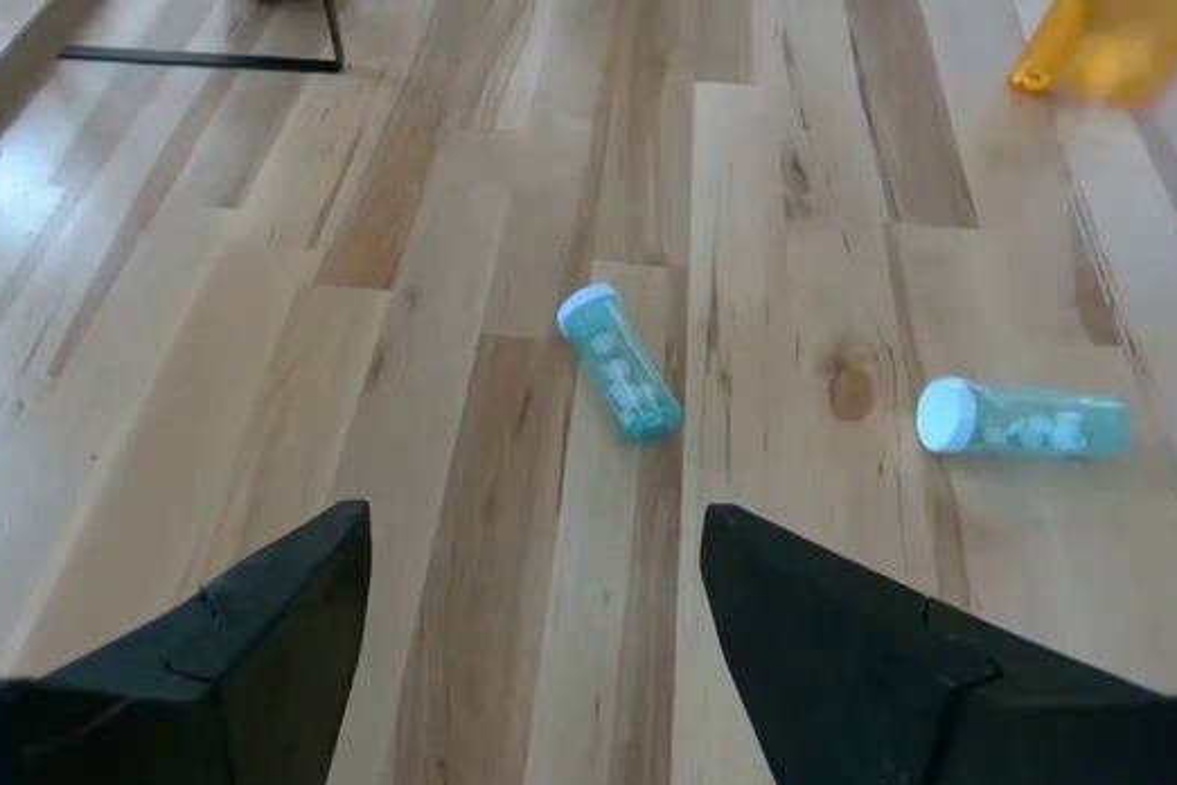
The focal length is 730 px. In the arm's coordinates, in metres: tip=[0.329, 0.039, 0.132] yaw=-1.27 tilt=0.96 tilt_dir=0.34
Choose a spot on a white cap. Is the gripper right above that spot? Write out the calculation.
White cap: pixel (948, 398)
Spot straight below the gripper: (546, 734)
Offset right in the picture ≈ 0.153 m
Offset up in the picture ≈ 0.108 m
Picture right, in the arm's axes = (cos(yaw), sin(yaw)) = (cos(-1.27), sin(-1.27)) = (0.296, -0.955)
Picture up, in the arm's axes = (-sin(yaw), cos(yaw)) = (0.955, 0.296)
Move = offset right × picture right + offset up × picture up = 0.153 × (0.296, -0.955) + 0.108 × (0.955, 0.296) = (0.148, -0.114) m
New position = tip + move = (0.329, 0.039) + (0.148, -0.114) = (0.477, -0.075) m
Distance to move = √(0.148² + (-0.114)²) = 0.187 m
Lined up (within 0.02 m)? 0.187 ≥ 0.02, so no
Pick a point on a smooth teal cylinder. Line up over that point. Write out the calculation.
Smooth teal cylinder: pixel (618, 364)
Spot straight below the gripper: (546, 734)
Offset right in the picture ≈ 0.035 m
Offset up in the picture ≈ 0.135 m
Picture right, in the arm's axes = (cos(yaw), sin(yaw)) = (cos(-1.27), sin(-1.27)) = (0.296, -0.955)
Picture up, in the arm's axes = (-sin(yaw), cos(yaw)) = (0.955, 0.296)
Move = offset right × picture right + offset up × picture up = 0.035 × (0.296, -0.955) + 0.135 × (0.955, 0.296) = (0.139, 0.007) m
New position = tip + move = (0.329, 0.039) + (0.139, 0.007) = (0.468, 0.046) m
Distance to move = √(0.139² + 0.007²) = 0.139 m
Lined up to begin with (within 0.02 m)? 0.139 ≥ 0.02, so no
